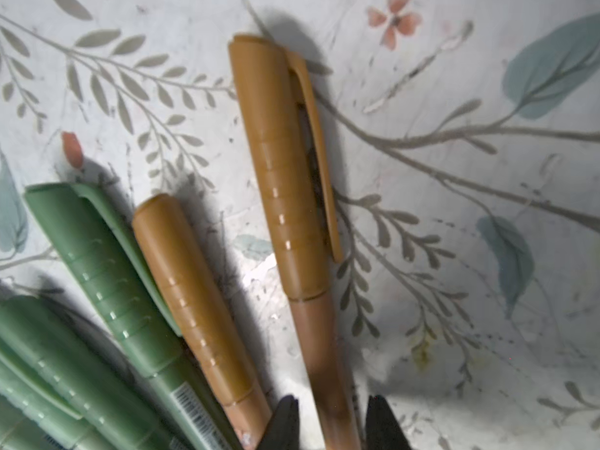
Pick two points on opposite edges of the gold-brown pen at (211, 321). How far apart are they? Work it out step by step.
True size ≈ 1.4 cm
Opposite edges: (182, 335), (229, 313)
Size in pixels = √((229 - 182)² + (335 - 313)²) = 52 px
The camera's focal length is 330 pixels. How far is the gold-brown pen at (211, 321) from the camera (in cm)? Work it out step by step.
Depth = focal length · true size / size in pixels = 330 · 1.4 / 52 = 8.9 cm
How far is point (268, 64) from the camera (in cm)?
6.9
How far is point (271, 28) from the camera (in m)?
0.078
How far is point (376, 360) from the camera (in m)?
0.099
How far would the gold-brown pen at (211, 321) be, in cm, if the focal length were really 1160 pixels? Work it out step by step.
Depth = focal length · true size / size in pixels = 1160 · 1.4 / 52 = 31.2 cm
